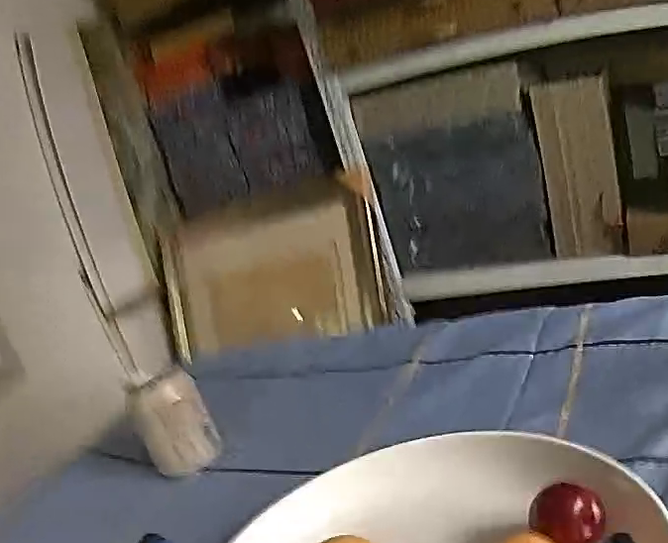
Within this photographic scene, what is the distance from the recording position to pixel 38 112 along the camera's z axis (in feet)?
4.790

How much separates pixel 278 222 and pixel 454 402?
104.5 cm

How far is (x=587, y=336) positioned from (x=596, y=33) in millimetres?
845

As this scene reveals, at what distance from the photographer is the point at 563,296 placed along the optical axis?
1.318m

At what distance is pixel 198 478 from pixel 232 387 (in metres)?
0.172

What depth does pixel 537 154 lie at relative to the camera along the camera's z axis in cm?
125.9

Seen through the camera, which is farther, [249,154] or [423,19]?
[249,154]

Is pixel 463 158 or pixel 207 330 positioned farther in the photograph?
pixel 207 330

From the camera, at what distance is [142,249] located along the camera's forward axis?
5.580ft

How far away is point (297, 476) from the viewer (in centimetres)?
45.2

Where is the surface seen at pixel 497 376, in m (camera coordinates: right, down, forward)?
(0.138, 0.087, 0.497)

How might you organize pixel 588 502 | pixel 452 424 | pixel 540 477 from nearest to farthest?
pixel 588 502 → pixel 540 477 → pixel 452 424

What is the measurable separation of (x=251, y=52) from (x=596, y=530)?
1695 mm

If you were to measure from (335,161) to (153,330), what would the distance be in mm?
703

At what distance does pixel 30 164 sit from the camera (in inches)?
56.76

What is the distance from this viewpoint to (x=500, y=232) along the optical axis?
1353 millimetres

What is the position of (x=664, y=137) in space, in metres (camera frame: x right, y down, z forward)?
(0.655, -0.299, 1.089)

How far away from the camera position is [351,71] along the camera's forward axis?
4.424 ft

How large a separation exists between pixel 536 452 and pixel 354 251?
1072 mm

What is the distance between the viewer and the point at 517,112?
4.091ft

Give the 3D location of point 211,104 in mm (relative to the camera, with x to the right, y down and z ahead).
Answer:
(-342, -473, 1641)

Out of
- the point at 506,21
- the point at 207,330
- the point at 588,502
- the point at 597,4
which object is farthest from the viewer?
the point at 207,330

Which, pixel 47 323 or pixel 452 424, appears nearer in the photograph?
pixel 452 424
